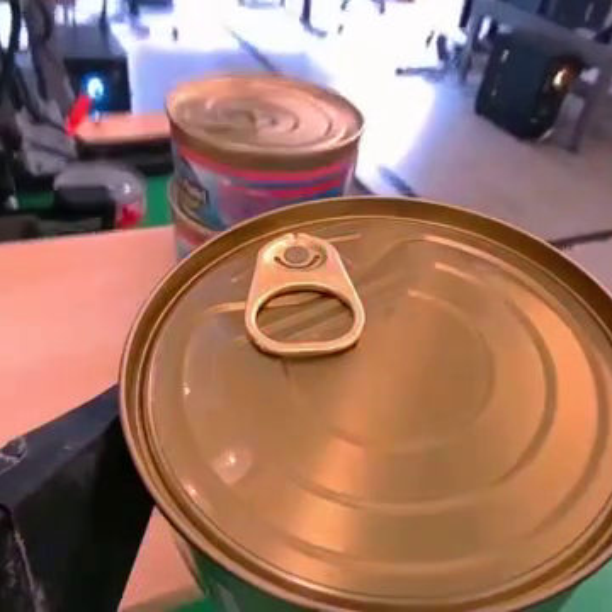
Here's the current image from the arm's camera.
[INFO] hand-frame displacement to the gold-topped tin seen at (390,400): 0.3 cm left, 1.2 cm up, 2.0 cm back.
